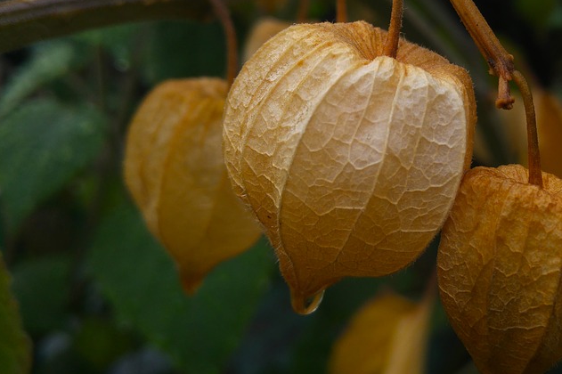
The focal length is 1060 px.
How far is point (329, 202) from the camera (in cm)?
13.2
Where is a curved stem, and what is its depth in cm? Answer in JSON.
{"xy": [465, 12], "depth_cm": 13.0}
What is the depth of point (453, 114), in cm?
13.2
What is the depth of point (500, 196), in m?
0.139
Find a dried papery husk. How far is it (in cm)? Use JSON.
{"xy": [346, 150], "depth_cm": 13.1}
